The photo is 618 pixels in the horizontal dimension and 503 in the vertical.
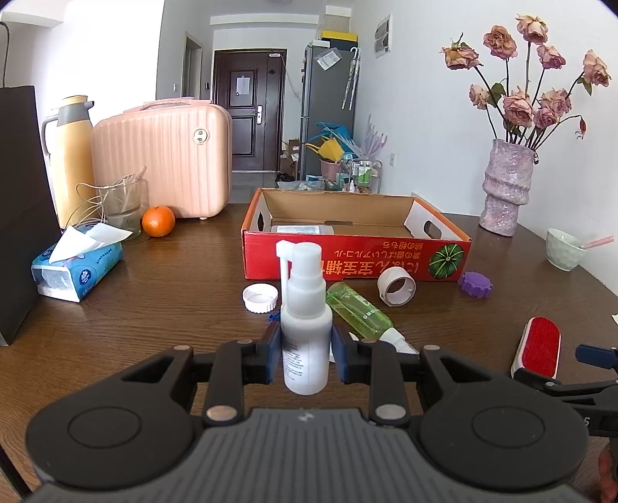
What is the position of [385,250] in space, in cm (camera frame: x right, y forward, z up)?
(10.4, 37.4, 1.0)

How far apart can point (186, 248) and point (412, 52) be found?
1827 mm

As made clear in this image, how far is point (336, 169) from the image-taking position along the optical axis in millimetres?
2518

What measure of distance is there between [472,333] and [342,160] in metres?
2.184

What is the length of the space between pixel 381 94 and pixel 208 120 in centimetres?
205.4

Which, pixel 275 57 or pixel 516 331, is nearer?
pixel 516 331

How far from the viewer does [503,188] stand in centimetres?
57.9

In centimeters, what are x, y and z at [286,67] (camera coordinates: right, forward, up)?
(-33.3, 389.8, 304.4)

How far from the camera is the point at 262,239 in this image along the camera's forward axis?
356mm

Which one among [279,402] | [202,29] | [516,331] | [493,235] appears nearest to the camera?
[279,402]

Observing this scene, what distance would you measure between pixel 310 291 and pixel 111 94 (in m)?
3.108

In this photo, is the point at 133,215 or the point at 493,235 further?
the point at 493,235

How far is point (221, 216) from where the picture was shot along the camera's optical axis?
59.9 cm

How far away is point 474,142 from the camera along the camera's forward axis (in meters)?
1.007

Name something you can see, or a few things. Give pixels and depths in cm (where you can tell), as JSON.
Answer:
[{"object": "vase", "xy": [504, 185], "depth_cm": 57.5}, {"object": "cardboard box", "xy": [355, 247], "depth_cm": 36.9}, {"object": "suitcase", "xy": [166, 163], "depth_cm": 49.3}, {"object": "spray bottle", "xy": [304, 321], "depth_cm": 12.9}, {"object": "tape roll", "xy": [398, 287]}]

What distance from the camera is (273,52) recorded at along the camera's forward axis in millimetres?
3771

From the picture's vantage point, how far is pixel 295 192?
22.08 inches

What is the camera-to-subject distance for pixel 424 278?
15.87 inches
